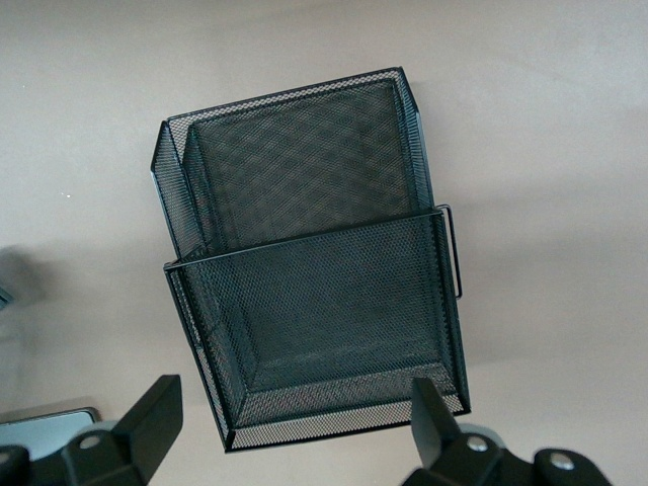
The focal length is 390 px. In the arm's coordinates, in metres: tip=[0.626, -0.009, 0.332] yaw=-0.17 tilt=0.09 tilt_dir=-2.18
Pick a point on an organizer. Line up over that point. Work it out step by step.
Organizer: pixel (311, 280)
Where the gripper would land: (325, 239)
Gap right in the picture: about -0.018 m
Gap up in the picture: about -0.052 m
Picture right, in the arm's axes = (cos(yaw), sin(yaw)) = (cos(-0.17), sin(-0.17)) = (0.986, -0.169)
Picture up, in the arm's axes = (-sin(yaw), cos(yaw)) = (0.169, 0.986)
Move = gap right * picture right + gap up * picture up = -0.018 * (0.986, -0.169) + (-0.052) * (0.169, 0.986) = (-0.027, -0.048) m
New position = tip + move = (0.626, -0.009) + (-0.027, -0.048) = (0.599, -0.057) m
Length of the move = sqrt((-0.027)^2 + (-0.048)^2) = 0.055 m
Lined up before the move (within 0.02 m)? 0.055 >= 0.02, so no
